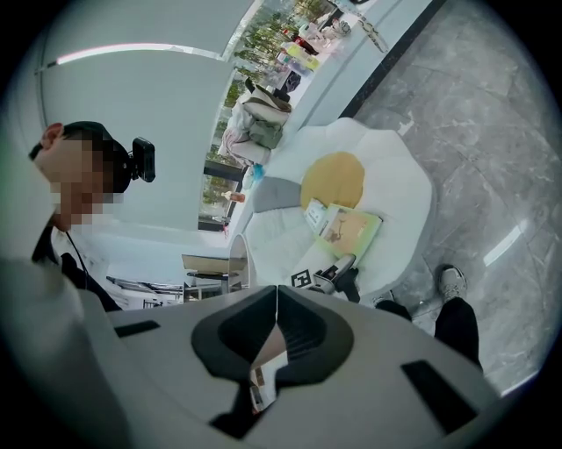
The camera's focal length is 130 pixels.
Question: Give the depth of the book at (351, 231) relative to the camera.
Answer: roughly 38.3 centimeters

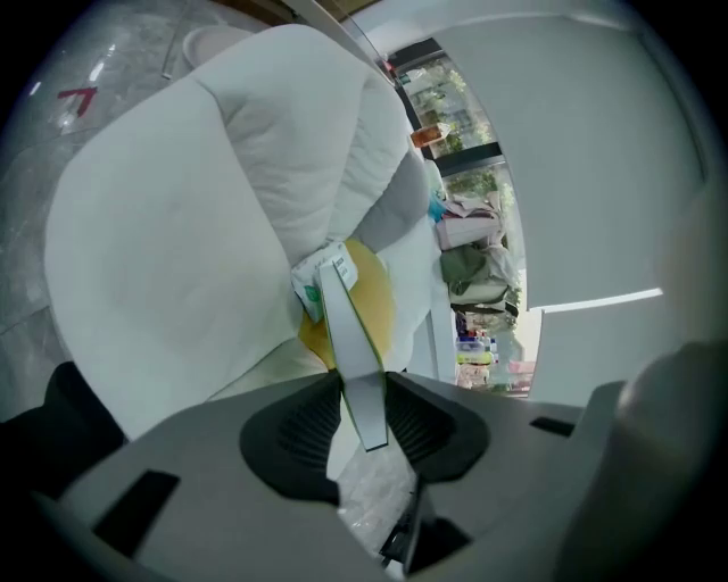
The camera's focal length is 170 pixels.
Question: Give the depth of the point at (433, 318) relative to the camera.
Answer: roughly 79.3 centimeters

